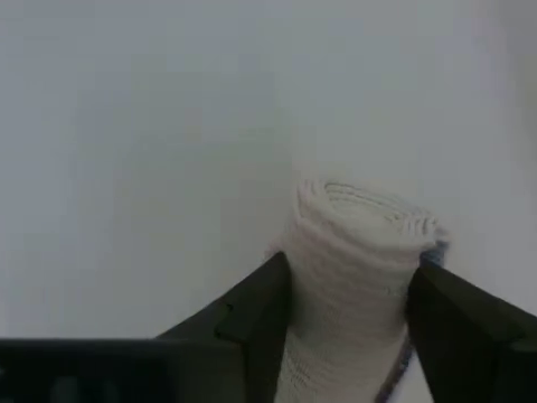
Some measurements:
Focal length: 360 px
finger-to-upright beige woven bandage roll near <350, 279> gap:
0.6 inches.
